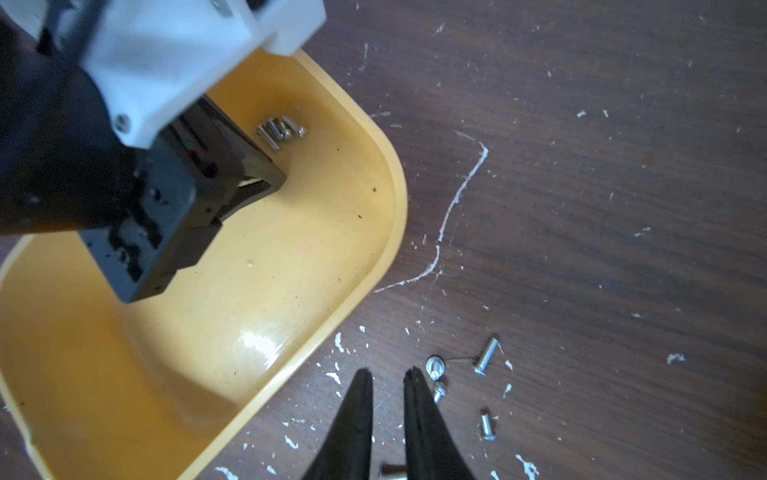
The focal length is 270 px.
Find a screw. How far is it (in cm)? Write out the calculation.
Position in the image: (491, 345)
Opposite edges: (477, 373), (493, 336)
Size in pixels = √((493 − 477)² + (373 − 336)²) = 40 px
True size ≈ 2.4 cm
Depth = focal length × true size / size in pixels = 270 × 2.4 / 40 = 16.2 cm
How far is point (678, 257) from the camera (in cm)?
16.2
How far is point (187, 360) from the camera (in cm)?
20.4
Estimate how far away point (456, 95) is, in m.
0.191
